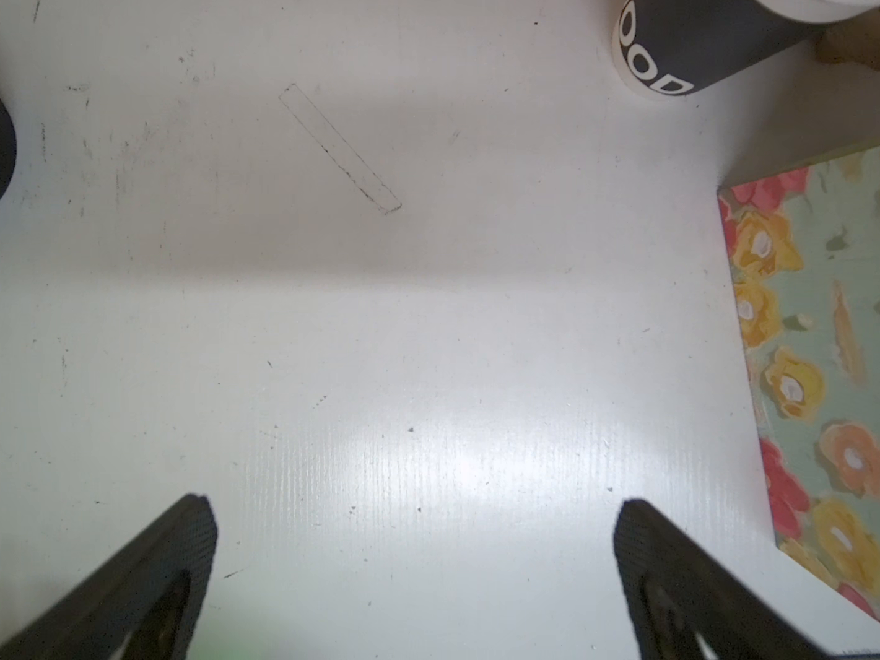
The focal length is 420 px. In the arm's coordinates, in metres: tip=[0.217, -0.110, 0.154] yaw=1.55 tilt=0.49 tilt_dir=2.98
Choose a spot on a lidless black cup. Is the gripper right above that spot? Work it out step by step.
Lidless black cup: at (724, 26)
Spot straight below the gripper: (393, 388)
Gap right in the picture ≈ 0.136 m
Gap up in the picture ≈ 0.154 m
Picture right, in the arm's axes = (cos(yaw), sin(yaw)) = (cos(1.55), sin(1.55)) = (0.021, 1.000)
Picture up, in the arm's axes = (-sin(yaw), cos(yaw)) = (-1.000, 0.021)
Move = gap right × picture right + gap up × picture up = 0.136 × (0.021, 1.000) + 0.154 × (-1.000, 0.021) = (-0.151, 0.139) m
Goal = tip + move = (0.217, -0.110) + (-0.151, 0.139) = (0.066, 0.029) m
Distance to move = √((-0.151)² + 0.139²) = 0.205 m
Lined up (within 0.02 m)? 0.205 ≥ 0.02, so no
